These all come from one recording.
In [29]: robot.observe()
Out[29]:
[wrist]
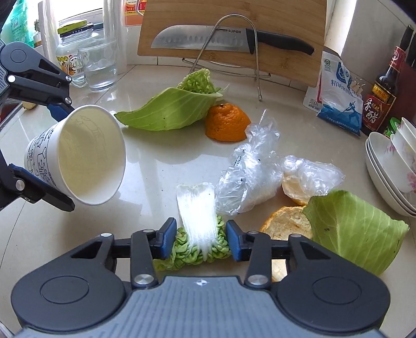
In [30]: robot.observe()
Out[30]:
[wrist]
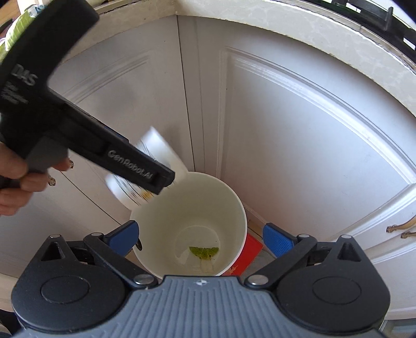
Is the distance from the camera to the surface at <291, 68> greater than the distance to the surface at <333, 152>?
no
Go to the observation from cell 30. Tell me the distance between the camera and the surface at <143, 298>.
The distance from the camera to the surface at <143, 298> is 0.045 meters.
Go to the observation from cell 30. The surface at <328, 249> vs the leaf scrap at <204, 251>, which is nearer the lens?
Between the leaf scrap at <204, 251> and the surface at <328, 249>, the nearer to the camera turns out to be the surface at <328, 249>.
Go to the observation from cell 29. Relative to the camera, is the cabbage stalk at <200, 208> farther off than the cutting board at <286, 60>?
no
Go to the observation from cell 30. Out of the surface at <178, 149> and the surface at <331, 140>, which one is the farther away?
Of the surface at <178, 149> and the surface at <331, 140>, the more distant from the viewpoint is the surface at <178, 149>.
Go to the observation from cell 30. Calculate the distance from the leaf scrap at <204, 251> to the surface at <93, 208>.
The distance of the leaf scrap at <204, 251> from the surface at <93, 208> is about 0.356 meters.
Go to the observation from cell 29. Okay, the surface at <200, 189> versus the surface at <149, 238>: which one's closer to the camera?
In the depth comparison of the surface at <200, 189> and the surface at <149, 238>, the closer one is the surface at <149, 238>.
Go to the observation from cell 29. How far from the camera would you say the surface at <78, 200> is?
The distance from the camera to the surface at <78, 200> is 0.106 meters.
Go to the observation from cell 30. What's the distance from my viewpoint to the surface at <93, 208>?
The scene depth at the surface at <93, 208> is 0.488 meters.
